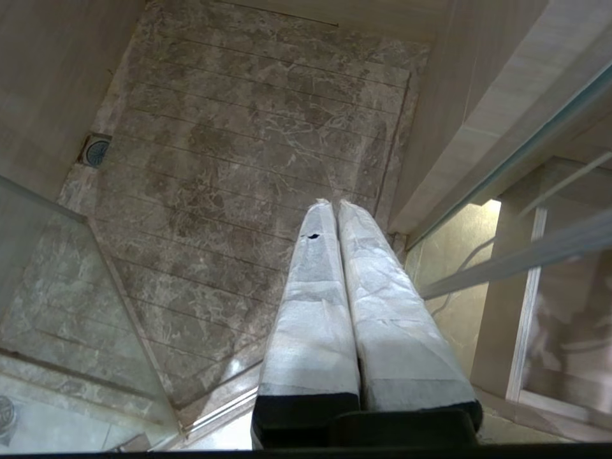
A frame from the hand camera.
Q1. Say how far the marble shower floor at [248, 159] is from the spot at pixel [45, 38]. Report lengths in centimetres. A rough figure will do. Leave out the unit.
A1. 48

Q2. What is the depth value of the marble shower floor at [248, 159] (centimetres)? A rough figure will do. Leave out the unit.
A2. 101

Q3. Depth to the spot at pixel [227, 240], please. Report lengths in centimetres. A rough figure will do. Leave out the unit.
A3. 95

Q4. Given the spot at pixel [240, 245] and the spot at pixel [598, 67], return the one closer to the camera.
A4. spot at pixel [598, 67]

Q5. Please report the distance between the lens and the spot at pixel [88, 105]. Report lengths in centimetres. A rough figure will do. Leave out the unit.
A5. 102

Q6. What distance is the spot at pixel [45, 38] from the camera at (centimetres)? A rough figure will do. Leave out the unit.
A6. 85

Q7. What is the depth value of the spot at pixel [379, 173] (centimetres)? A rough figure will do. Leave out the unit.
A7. 100

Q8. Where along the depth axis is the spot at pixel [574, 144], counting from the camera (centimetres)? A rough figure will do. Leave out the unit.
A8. 53

